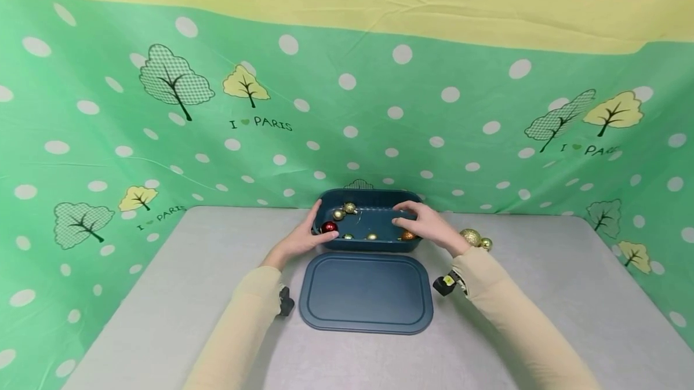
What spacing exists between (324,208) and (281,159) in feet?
0.576

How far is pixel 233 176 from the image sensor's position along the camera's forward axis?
59.7cm

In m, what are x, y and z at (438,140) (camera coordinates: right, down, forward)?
(0.163, -0.107, 0.475)

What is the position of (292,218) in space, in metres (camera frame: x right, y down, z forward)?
(-0.135, 0.064, 0.671)

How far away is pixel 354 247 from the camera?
1.927 feet

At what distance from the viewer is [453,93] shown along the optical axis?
1.284 feet

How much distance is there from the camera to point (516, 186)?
0.570 m

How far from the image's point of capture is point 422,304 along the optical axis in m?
0.493

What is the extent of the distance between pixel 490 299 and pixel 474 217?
0.327 meters

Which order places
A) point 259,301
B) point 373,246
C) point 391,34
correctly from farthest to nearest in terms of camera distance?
point 373,246
point 259,301
point 391,34

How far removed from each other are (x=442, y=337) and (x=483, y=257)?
18.9cm

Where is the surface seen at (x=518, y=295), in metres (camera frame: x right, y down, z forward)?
(0.226, 0.146, 0.348)

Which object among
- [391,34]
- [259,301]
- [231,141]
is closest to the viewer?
[391,34]

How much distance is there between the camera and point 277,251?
484 mm

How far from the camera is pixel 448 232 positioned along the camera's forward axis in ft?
1.453

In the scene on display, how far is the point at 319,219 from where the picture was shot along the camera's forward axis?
647 mm

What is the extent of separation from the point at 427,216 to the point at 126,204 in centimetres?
63.1

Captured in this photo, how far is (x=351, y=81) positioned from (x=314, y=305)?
430 millimetres

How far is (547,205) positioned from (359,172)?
17.90 inches

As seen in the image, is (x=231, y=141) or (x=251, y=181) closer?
(x=231, y=141)

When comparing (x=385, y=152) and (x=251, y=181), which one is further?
(x=251, y=181)

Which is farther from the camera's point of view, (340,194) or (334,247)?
(340,194)

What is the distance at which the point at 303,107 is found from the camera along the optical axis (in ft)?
1.492
